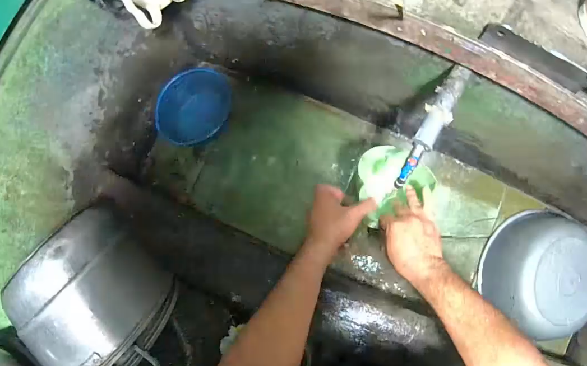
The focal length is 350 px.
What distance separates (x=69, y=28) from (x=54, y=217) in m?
0.395

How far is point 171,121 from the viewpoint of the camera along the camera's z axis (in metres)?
0.880

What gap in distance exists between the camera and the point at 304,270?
1.472 feet

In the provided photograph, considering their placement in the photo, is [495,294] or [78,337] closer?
[78,337]

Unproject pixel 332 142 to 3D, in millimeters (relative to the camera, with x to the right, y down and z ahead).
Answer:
(100, -107, 896)

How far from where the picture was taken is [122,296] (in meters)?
0.481

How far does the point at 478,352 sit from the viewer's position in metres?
0.331

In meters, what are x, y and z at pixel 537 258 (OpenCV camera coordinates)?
(0.544, 0.164, 0.626)

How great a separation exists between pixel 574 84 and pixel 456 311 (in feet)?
1.200

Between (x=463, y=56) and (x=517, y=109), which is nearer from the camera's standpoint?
(x=463, y=56)

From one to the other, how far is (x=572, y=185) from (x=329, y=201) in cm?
57.8

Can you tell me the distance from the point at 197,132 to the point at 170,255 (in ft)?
1.263

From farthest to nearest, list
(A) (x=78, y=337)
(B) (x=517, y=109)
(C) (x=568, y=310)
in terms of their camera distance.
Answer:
(C) (x=568, y=310)
(B) (x=517, y=109)
(A) (x=78, y=337)

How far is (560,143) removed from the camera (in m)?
0.507

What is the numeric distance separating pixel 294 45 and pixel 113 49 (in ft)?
1.286

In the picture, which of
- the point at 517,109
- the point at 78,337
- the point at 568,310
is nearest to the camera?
the point at 78,337

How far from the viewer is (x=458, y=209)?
82.4cm

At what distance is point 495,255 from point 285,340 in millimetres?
627

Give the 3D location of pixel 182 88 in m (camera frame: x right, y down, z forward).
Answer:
(-0.300, -0.252, 0.872)

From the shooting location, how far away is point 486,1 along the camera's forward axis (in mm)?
341

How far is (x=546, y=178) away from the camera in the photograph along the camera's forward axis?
650 millimetres

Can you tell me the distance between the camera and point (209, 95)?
0.899 metres

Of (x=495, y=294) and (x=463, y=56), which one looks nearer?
(x=463, y=56)
